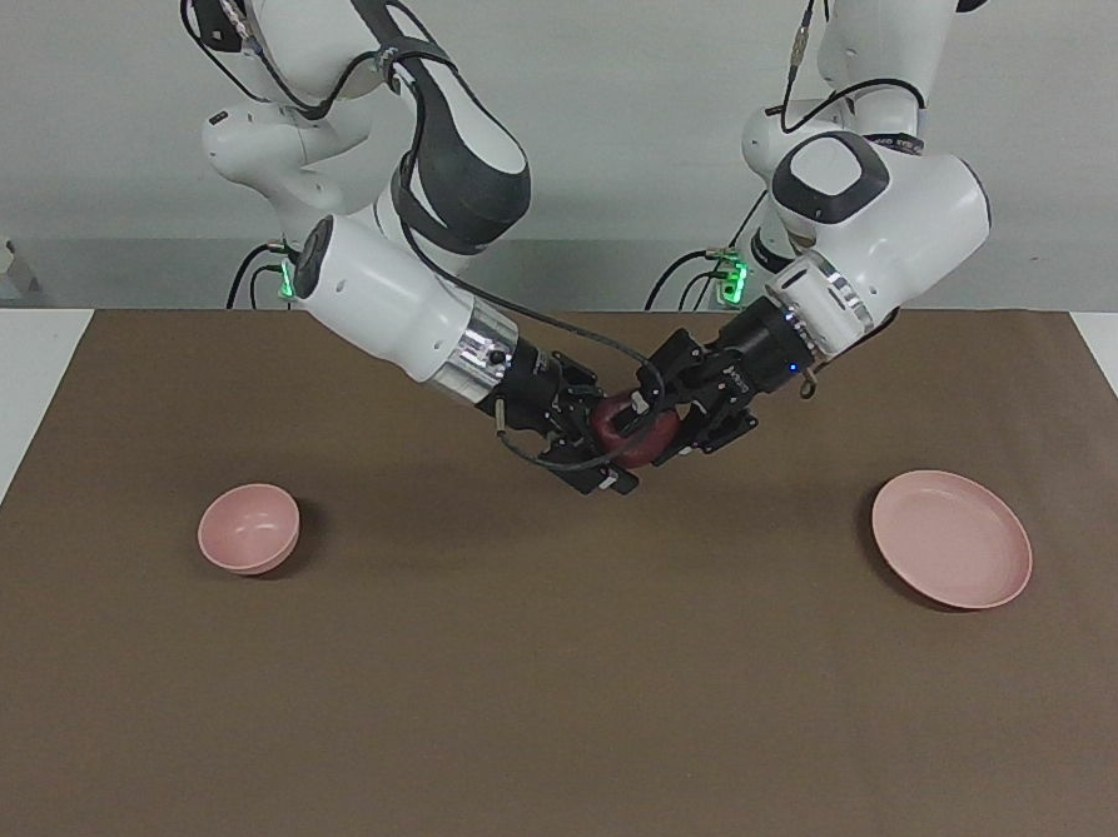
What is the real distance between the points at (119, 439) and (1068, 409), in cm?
137.5
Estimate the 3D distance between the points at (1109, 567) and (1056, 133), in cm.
120.2
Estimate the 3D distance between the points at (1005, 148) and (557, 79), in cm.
103.7
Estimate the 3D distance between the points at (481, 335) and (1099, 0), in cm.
163.0
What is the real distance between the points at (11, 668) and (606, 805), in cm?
69.1
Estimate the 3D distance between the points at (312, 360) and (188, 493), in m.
0.273
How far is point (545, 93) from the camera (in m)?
1.619
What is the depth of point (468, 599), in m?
0.943
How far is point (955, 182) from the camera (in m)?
0.593
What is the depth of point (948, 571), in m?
0.965
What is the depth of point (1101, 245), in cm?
196.2
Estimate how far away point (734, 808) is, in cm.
80.6
